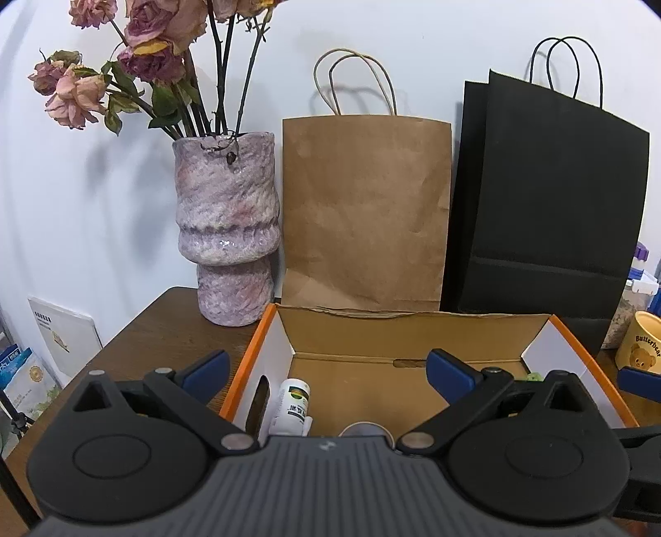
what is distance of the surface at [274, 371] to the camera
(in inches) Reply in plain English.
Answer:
Measured from the camera, the surface at [274, 371] is 10.8 inches away.
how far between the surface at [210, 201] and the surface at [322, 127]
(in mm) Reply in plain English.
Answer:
The distance of the surface at [210, 201] from the surface at [322, 127] is about 154 millimeters.
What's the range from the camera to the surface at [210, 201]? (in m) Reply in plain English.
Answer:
The estimated depth of the surface at [210, 201] from the camera is 0.305 meters.
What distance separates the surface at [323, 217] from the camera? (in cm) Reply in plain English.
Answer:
The surface at [323, 217] sits 36.5 centimeters from the camera.
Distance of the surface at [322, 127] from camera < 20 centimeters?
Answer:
No.
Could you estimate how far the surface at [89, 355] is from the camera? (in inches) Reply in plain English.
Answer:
Seen from the camera, the surface at [89, 355] lies at a depth of 26.8 inches.
